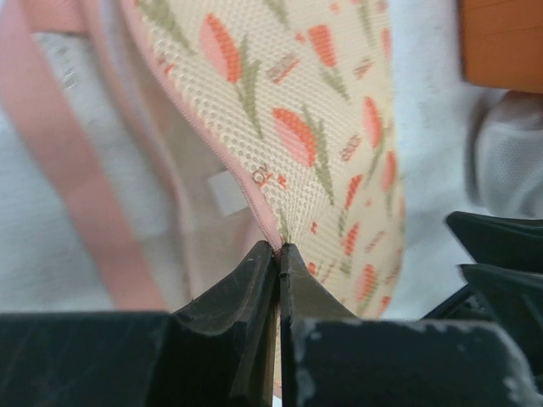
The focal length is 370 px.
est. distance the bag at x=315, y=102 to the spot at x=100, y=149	10.4 cm
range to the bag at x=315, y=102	18.5 cm
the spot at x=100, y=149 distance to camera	17.1 cm
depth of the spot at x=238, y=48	15.9 cm
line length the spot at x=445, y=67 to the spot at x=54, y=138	36.1 cm
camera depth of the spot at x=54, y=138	15.9 cm
